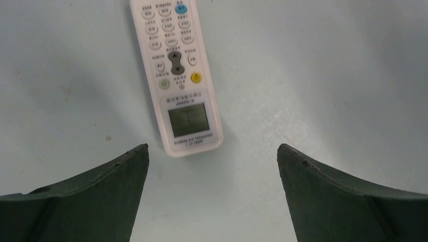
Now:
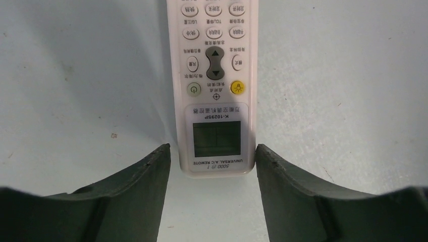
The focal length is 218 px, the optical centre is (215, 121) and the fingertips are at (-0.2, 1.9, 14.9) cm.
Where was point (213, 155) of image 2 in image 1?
[188, 133]
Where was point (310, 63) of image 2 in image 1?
[250, 55]
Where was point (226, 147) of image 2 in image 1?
[197, 126]
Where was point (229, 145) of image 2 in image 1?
[200, 123]
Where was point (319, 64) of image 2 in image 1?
[257, 55]
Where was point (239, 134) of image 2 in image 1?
[205, 113]
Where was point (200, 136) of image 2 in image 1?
[176, 120]
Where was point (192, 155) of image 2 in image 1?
[171, 136]
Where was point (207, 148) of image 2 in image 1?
[182, 129]
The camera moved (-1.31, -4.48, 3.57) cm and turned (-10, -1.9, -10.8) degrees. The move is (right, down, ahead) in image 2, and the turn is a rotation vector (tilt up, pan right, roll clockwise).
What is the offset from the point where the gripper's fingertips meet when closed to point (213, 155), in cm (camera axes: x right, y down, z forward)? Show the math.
Same point in image 1: (188, 133)
Lens distortion: small
With the camera's turn undone = (188, 133) rotated by (10, 1.9, 10.8) degrees = (197, 90)
Disparity in y = 90 − 155 = -65 px
Pixels from centre = 90 − 121 = -31 px
Depth = (focal length × move down − pixels from centre × move ahead) ÷ disparity = (218 × (-4.48) − (-31) × 3.57) ÷ (-65) = (-976.64 − (-110.67)) ÷ (-65) = -865.97 ÷ (-65) = 13.3 cm
Right of the camera = (x − centre x) × depth ÷ focal length = (213 − 215) × 13.3 ÷ 218 = -0.1 cm
Down from the camera = (y − centre y) × depth ÷ focal length = (155 − 121) × 13.3 ÷ 218 = 2.1 cm
From the fingertips = (right, down, depth) − fingertips = (-0.1, 2.1, 13.3) − (-0.2, 1.9, 14.9) = (0.1, 0.2, -1.6) cm
If I closed now, would that point be between the fingertips? maybe
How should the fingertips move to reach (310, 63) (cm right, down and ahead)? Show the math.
Same point in image 1: (250, 55)
Lens distortion: small
With the camera's turn undone = (250, 55) rotated by (10, 1.9, 10.8) degrees = (277, 20)
Disparity in y = 20 − 63 = -43 px
Pixels from centre = 20 − 121 = -101 px
Depth = (focal length × move down − pixels from centre × move ahead) ÷ disparity = (218 × (-4.48) − (-101) × 3.57) ÷ (-43) = (-976.64 − (-360.57)) ÷ (-43) = -616.07 ÷ (-43) = 14.3 cm
Right of the camera = (x − centre x) × depth ÷ focal length = (310 − 215) × 14.3 ÷ 218 = 6.2 cm
Down from the camera = (y − centre y) × depth ÷ focal length = (63 − 121) × 14.3 ÷ 218 = -3.8 cm
From the fingertips = (right, down, depth) − fingertips = (6.2, -3.8, 14.3) − (-0.2, 1.9, 14.9) = (6.4, -5.7, -0.6) cm
If I closed now, would that point be between the fingertips? no
